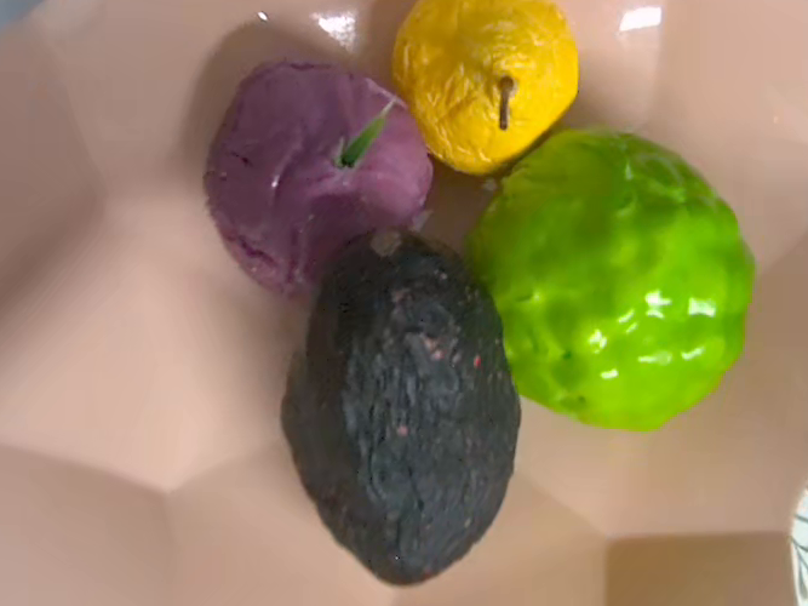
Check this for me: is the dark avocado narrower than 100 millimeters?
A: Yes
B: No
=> A
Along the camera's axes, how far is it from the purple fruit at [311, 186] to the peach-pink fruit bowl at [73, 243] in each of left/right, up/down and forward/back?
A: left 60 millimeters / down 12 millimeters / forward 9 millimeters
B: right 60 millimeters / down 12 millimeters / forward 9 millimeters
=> A
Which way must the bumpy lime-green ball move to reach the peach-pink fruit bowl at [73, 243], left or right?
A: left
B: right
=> A
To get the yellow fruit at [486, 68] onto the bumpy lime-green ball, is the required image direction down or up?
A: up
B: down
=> B
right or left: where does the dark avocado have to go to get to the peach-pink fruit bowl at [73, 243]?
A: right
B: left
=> B
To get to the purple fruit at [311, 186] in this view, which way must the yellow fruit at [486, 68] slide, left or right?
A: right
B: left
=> B
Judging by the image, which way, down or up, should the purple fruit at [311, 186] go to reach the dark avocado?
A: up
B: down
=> B
